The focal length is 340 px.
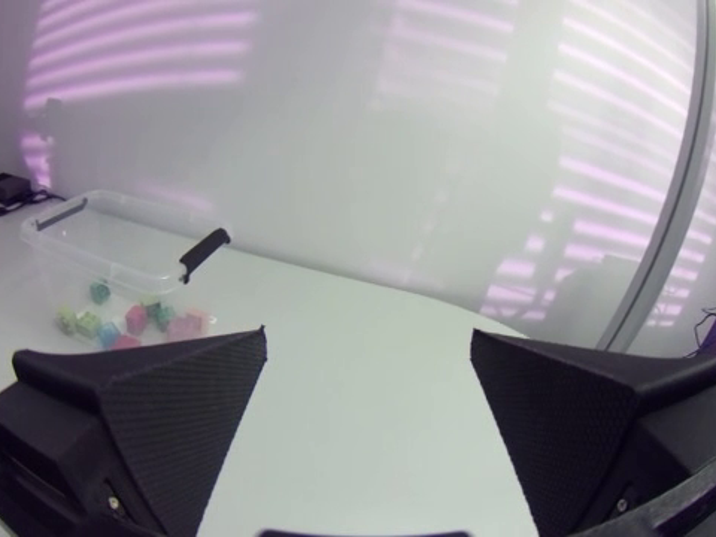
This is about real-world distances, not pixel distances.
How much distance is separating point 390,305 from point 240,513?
0.507 metres

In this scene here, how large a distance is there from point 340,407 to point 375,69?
23.83 inches

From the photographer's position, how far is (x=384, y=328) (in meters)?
0.619

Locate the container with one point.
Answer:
(111, 240)

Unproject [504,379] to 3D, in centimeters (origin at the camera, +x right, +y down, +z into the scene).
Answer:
(3.9, 3.0, 8.1)

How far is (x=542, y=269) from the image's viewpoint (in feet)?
2.450

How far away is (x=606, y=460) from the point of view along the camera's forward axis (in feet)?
0.131

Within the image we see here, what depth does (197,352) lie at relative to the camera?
2.64 inches

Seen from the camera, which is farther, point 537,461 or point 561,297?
point 561,297

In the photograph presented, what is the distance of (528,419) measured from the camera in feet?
0.223

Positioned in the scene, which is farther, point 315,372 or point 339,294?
point 339,294

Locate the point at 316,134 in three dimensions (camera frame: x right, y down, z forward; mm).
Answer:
(-86, -272, 654)

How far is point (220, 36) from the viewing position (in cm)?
56.5

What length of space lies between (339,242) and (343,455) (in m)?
0.481

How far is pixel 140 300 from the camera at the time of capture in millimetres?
448

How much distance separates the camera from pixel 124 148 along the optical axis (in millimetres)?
678

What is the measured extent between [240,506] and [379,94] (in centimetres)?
69.9
